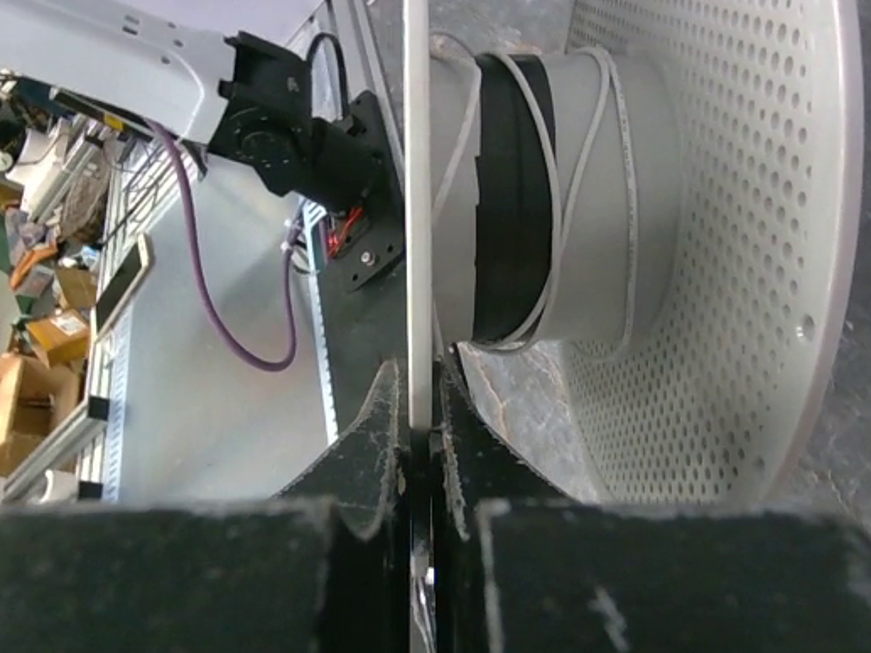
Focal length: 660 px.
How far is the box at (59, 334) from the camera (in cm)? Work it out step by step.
Actual size: about 19.5 cm
Opposite edges: (53, 316), (69, 362)
Apparent size = sqrt((69 - 53)^2 + (362 - 316)^2) = 49 px
Distance from the camera = focal length * actual size / apparent size = 660 * 19.5 / 49 = 262.7 cm
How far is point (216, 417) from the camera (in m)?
0.613
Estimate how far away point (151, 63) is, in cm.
41.4
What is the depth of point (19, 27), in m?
0.380
